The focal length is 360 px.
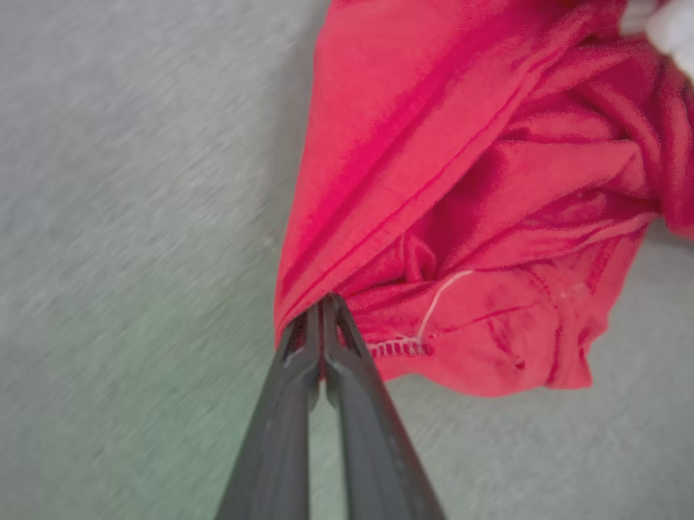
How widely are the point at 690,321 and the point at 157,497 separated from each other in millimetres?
237

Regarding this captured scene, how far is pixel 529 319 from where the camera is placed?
13.3cm

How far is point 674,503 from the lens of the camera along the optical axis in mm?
172

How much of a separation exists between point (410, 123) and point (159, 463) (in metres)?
0.151

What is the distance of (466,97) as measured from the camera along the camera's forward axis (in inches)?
5.15

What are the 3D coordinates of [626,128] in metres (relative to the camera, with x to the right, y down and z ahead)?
(0.113, -0.053, 0.146)

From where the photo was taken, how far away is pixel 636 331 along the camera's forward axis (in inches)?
6.36

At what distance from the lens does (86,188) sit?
12.4cm

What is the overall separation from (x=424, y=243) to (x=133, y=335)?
0.360ft

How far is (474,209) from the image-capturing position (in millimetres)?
129

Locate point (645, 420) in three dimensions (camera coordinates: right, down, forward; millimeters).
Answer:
(133, 72, 164)

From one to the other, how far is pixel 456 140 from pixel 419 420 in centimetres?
10.6

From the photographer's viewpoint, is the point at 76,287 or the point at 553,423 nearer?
the point at 76,287

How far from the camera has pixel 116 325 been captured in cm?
12.3

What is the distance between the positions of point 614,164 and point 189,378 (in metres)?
0.179

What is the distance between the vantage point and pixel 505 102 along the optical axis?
5.18 inches

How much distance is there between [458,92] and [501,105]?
0.053ft

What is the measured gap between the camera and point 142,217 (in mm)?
126

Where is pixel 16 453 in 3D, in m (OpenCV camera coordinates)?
(-0.116, 0.069, 0.114)
